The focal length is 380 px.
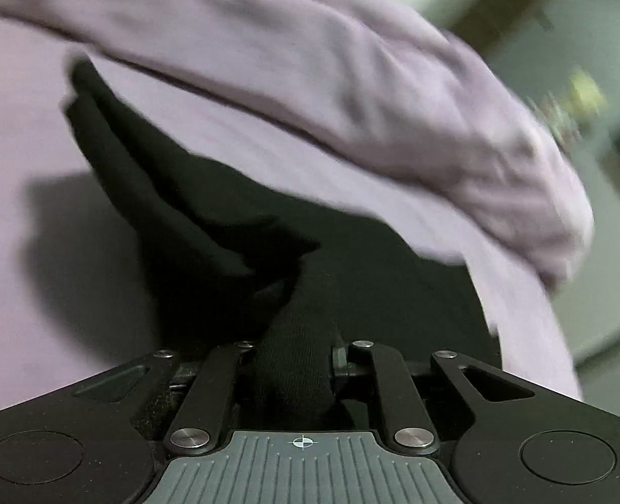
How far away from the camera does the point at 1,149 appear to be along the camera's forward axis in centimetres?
19.6

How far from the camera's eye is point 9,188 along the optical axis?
0.622 ft

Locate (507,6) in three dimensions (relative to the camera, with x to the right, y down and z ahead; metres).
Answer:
(1.775, -2.133, 2.484)

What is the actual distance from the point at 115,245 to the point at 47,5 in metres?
0.293

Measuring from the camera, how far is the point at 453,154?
18.82 inches

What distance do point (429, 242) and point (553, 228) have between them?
313 mm

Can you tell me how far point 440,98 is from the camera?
444mm

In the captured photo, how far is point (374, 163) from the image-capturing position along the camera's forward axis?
0.468 m

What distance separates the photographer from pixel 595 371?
3.668 ft

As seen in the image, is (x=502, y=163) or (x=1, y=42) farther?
(x=502, y=163)

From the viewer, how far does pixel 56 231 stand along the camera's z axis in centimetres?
19.9

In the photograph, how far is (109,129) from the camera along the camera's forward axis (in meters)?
0.127

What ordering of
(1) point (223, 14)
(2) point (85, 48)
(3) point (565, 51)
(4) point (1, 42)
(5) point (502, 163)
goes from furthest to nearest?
(3) point (565, 51) → (5) point (502, 163) → (1) point (223, 14) → (2) point (85, 48) → (4) point (1, 42)

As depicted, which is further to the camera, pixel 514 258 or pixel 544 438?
pixel 514 258

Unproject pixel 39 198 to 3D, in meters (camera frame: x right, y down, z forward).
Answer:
(-0.177, -0.033, 0.201)

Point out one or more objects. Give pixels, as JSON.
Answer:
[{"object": "black garment", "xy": [208, 225]}]

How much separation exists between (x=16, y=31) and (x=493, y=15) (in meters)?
3.622

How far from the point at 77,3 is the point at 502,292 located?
65.4 centimetres
